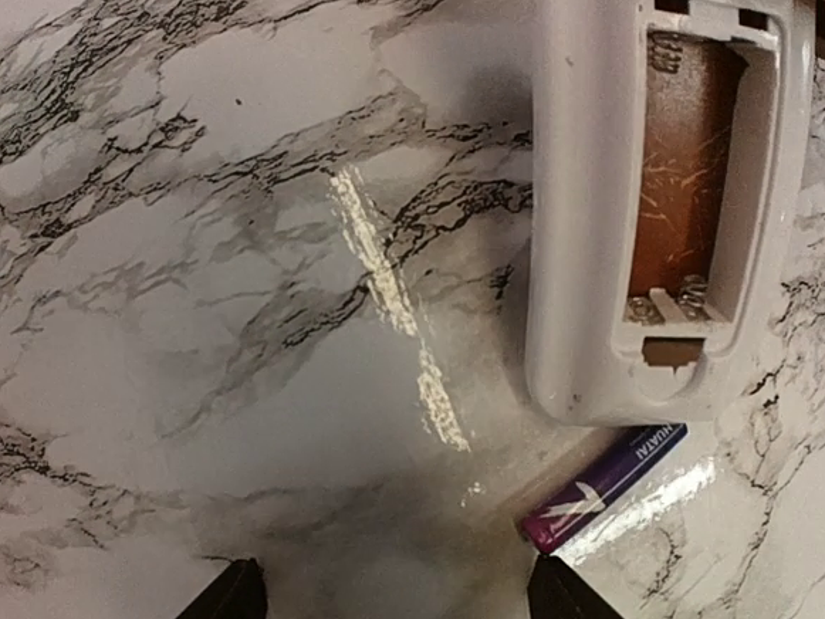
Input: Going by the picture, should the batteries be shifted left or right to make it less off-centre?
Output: left
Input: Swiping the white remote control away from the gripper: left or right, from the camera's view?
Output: right
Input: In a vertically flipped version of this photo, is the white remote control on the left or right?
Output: right
